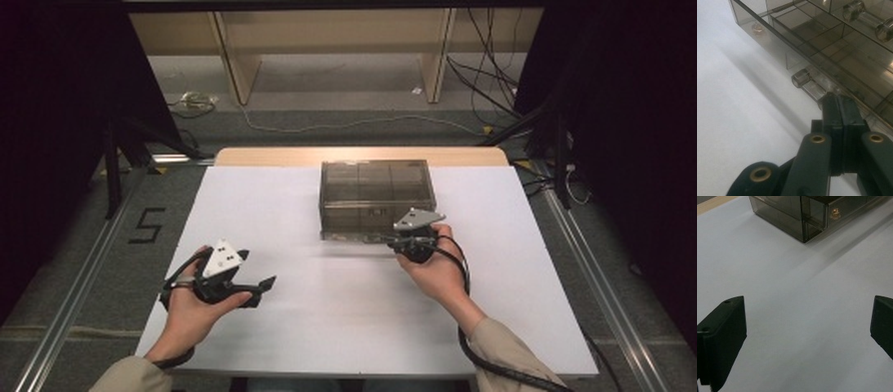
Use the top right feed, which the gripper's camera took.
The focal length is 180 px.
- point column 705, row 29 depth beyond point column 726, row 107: 6.6 cm
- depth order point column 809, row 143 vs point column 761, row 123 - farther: Point column 761, row 123
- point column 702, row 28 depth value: 24.3 cm
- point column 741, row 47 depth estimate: 22.1 cm
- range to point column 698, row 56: 21.5 cm
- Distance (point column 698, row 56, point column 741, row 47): 4.7 cm
